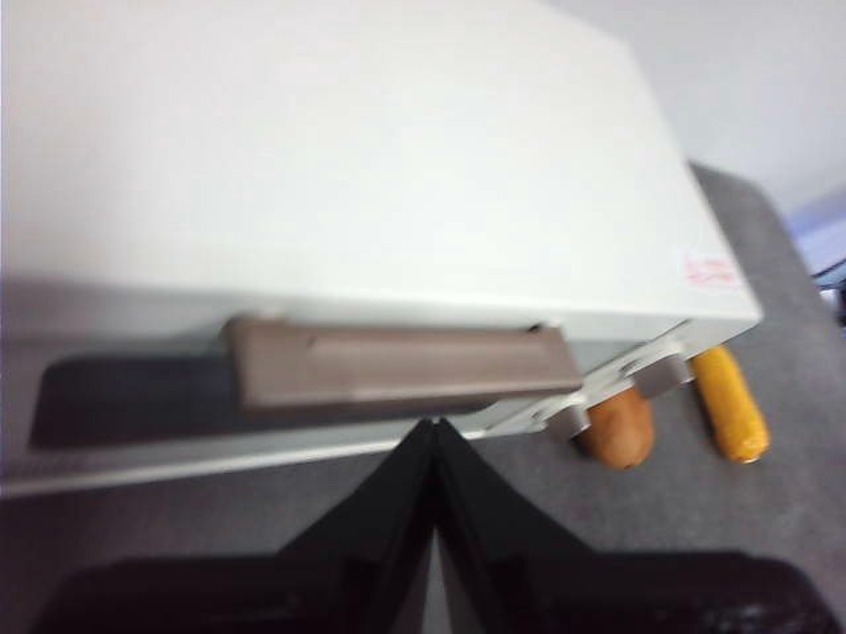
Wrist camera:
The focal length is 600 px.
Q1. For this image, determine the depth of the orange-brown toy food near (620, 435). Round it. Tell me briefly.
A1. Roughly 46 centimeters.

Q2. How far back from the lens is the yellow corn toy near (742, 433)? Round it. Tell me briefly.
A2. Approximately 58 centimeters.

